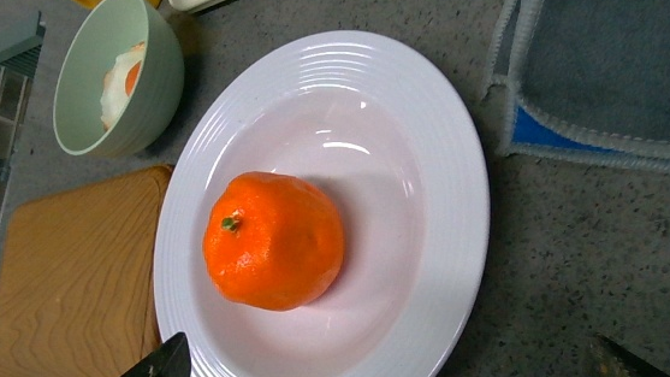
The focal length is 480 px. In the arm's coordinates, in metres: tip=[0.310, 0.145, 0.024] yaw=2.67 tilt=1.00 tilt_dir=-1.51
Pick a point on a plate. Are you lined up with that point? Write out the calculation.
Plate: pixel (433, 149)
Where the gripper would land, going straight down: (542, 364)
Offset right in the picture ≈ -0.028 m
Offset up in the picture ≈ 0.091 m
Picture right, in the arm's axes = (cos(yaw), sin(yaw)) = (cos(2.67), sin(2.67)) = (-0.891, 0.454)
Picture up, in the arm's axes = (-sin(yaw), cos(yaw)) = (-0.454, -0.891)
Move = offset right × picture right + offset up × picture up = -0.028 × (-0.891, 0.454) + 0.091 × (-0.454, -0.891) = (-0.016, -0.094) m
New position = tip + move = (0.310, 0.145) + (-0.016, -0.094) = (0.294, 0.051) m
Length of the move = √((-0.016)² + (-0.094)²) = 0.095 m
Lined up (within 0.02 m)? 0.095 ≥ 0.02, so no
